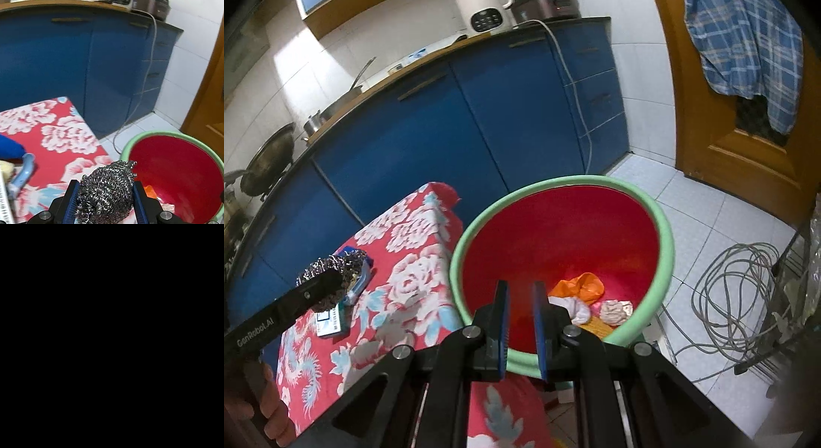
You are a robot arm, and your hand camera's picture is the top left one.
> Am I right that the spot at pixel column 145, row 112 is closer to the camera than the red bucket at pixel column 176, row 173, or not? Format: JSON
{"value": false}
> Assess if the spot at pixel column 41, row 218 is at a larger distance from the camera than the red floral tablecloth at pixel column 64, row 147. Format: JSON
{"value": false}
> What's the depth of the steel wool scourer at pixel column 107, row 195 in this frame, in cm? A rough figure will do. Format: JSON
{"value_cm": 9}
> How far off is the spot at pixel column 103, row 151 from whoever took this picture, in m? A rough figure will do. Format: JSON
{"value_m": 0.27}
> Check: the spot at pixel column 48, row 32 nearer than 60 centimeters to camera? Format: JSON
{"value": true}
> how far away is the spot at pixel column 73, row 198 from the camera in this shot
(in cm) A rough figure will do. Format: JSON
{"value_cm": 8}
